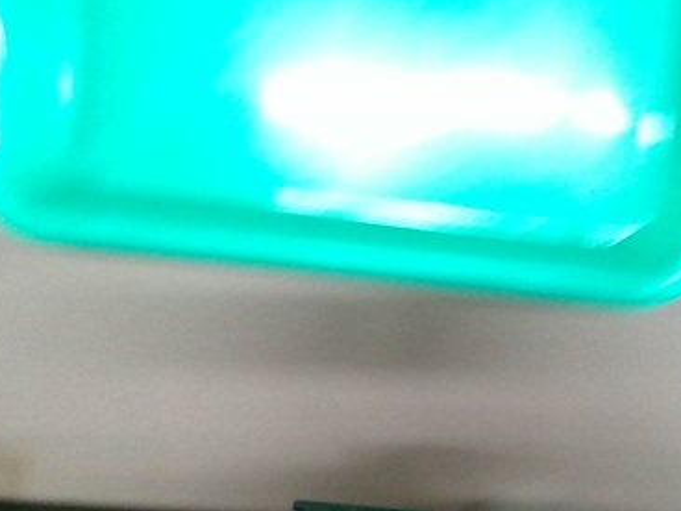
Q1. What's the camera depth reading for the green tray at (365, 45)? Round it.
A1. 10 inches.

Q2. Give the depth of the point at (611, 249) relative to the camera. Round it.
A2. 10 inches.

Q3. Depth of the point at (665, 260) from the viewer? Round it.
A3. 9 inches.

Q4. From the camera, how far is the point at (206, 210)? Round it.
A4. 10 inches.

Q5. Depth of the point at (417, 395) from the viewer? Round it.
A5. 10 inches.

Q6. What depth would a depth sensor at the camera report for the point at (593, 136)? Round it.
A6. 10 inches.

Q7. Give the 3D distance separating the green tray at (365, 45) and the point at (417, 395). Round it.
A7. 5 inches.

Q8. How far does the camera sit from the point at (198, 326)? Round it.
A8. 11 inches.

